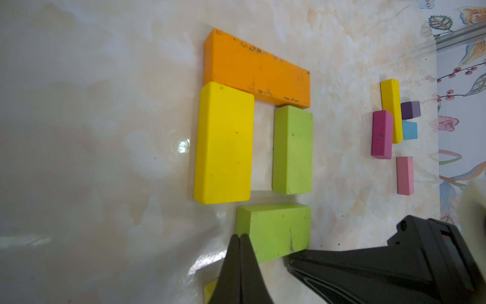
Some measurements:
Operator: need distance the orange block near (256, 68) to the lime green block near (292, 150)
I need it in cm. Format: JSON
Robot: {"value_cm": 5.8}
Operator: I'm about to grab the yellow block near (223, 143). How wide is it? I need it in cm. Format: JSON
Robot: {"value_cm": 3.2}
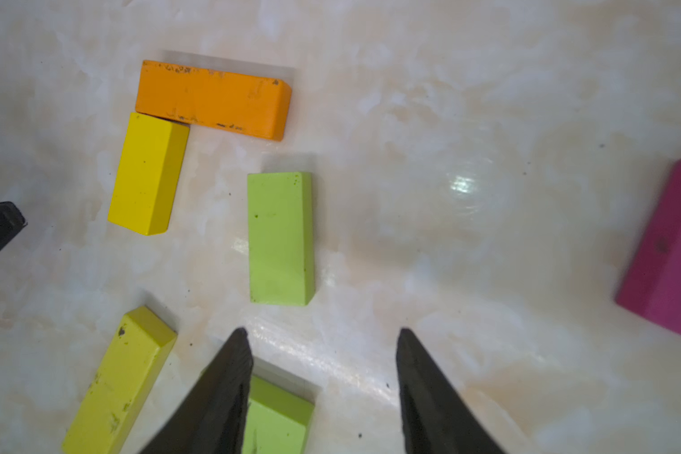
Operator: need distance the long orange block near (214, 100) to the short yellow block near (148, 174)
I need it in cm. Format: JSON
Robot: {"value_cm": 5.3}
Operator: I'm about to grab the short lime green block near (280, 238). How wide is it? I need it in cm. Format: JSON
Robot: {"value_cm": 3.2}
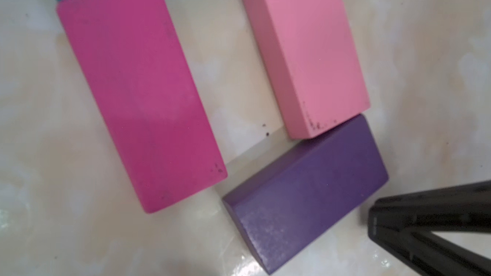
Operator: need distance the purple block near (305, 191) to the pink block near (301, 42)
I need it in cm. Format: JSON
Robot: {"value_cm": 4.8}
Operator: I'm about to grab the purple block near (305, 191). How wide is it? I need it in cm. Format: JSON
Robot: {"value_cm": 3.1}
